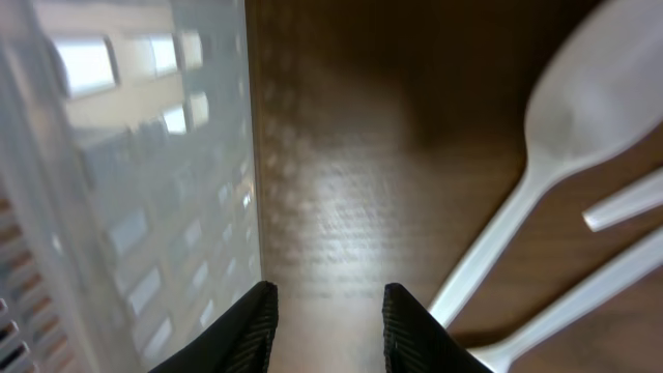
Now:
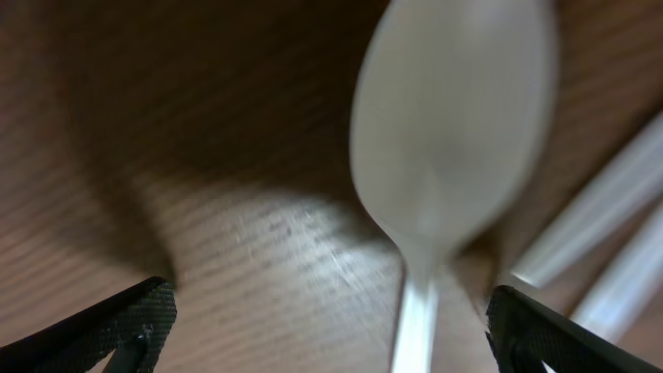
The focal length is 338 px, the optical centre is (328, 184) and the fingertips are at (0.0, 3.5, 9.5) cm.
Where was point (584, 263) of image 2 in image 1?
[632, 226]
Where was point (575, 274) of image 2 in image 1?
[622, 232]
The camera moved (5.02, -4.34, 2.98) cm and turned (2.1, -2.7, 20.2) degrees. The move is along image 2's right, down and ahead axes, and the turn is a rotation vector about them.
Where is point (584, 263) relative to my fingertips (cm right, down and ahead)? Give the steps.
Match in image 1: (632, 226)
Lens distortion: small
With the camera's turn undone = (632, 226) rotated by (-2.1, 2.7, -20.2) degrees = (659, 125)
Parallax in y = 125 - 263 = -138 px
Pixels from centre = 125 - 184 = -59 px
Depth = (focal length × move down - pixels from centre × move ahead) / parallax = (338 × (-4.34) - (-59) × 2.98) / (-138) = (-1466.92 - (-175.82)) / (-138) = -1291.1 / (-138) = 9.4 cm
Right of the camera = (x - centre x) × depth / focal length = (584 - 328) × 9.4 / 338 = 7.1 cm
Down from the camera = (y - centre y) × depth / focal length = (263 - 184) × 9.4 / 338 = 2.2 cm
Offset = (right, down, depth) - fingertips = (7.1, 2.2, 9.4) - (0.0, 3.5, 9.5) = (7.1, -1.3, -0.1) cm
Would closing now pinch that exact spot? no
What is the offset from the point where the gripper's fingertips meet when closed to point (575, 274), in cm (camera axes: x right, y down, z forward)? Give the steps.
Match in image 1: (622, 232)
Lens distortion: small
With the camera's turn undone = (622, 232) rotated by (-2.1, 2.7, -20.2) degrees = (652, 135)
Parallax in y = 135 - 274 = -139 px
Pixels from centre = 135 - 184 = -49 px
Depth = (focal length × move down - pixels from centre × move ahead) / parallax = (338 × (-4.34) - (-49) × 2.98) / (-139) = (-1466.92 - (-146.02)) / (-139) = -1320.9 / (-139) = 9.5 cm
Right of the camera ≈ 7.1 cm
Down from the camera ≈ 2.5 cm
Offset = (right, down, depth) - fingertips = (7.1, 2.5, 9.5) - (0.0, 3.5, 9.5) = (7.1, -1.0, 0.0) cm
Would closing now pinch that exact spot? no
